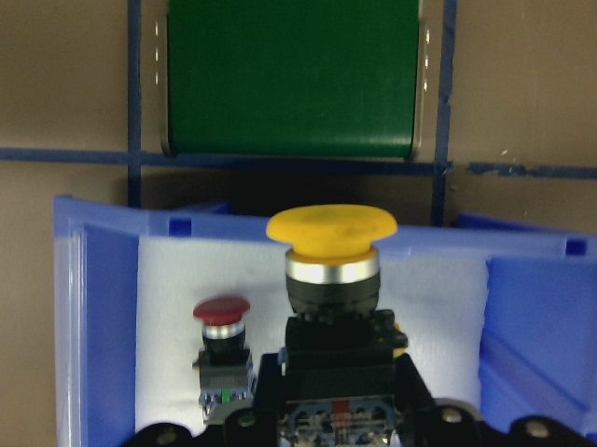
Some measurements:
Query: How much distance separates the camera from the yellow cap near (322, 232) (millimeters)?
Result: Approximately 142 millimeters
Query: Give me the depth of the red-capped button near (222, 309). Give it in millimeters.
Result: Approximately 289 millimeters
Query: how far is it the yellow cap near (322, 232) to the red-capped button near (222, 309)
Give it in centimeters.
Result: Approximately 16.7 centimeters
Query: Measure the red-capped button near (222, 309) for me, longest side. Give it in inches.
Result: Approximately 1.4 inches
